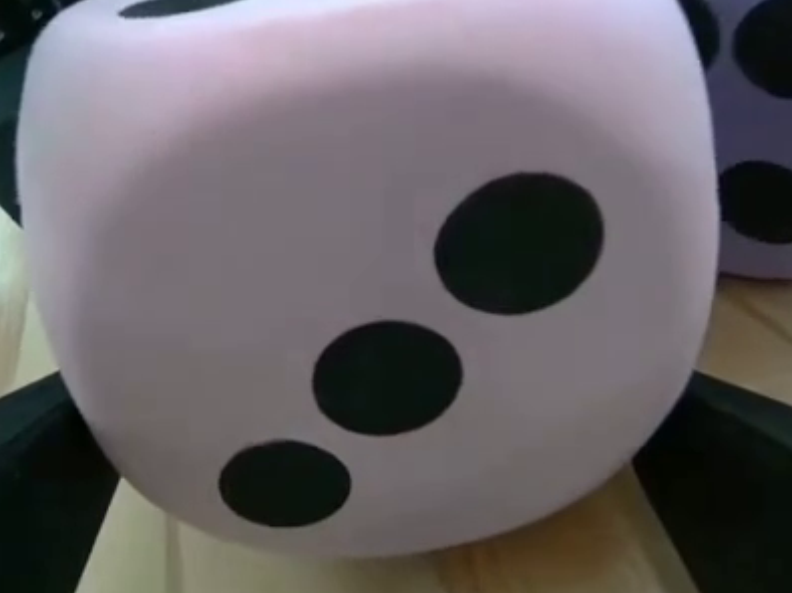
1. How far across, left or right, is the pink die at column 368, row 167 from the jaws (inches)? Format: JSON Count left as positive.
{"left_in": 0.2}
